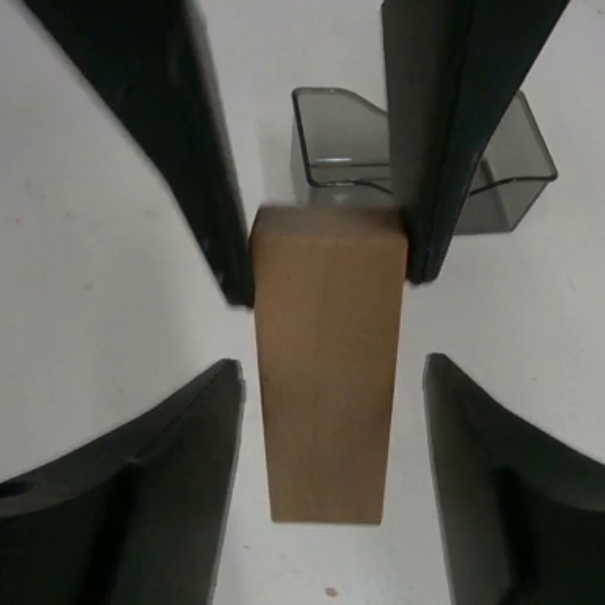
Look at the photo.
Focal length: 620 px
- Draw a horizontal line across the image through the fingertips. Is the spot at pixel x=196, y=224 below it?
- No.
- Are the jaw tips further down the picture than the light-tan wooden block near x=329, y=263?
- Yes.
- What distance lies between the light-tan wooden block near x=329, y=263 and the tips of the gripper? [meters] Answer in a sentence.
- Measured at the fingertips, my distance to the light-tan wooden block near x=329, y=263 is 0.037 m.
